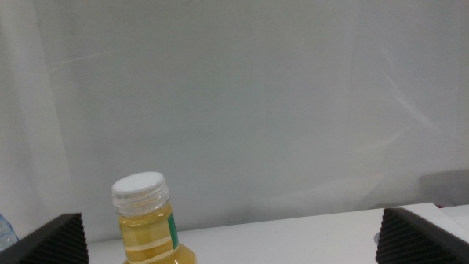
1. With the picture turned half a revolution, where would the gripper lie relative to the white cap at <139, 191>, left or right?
left
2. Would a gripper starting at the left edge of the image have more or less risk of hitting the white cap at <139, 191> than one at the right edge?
more
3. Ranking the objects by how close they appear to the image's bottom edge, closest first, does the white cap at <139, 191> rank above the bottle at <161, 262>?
no
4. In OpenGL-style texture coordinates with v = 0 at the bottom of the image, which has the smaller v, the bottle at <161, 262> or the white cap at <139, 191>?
the bottle
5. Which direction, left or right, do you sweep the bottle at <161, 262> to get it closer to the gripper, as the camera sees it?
right
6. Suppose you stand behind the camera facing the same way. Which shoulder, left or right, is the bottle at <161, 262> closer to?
left
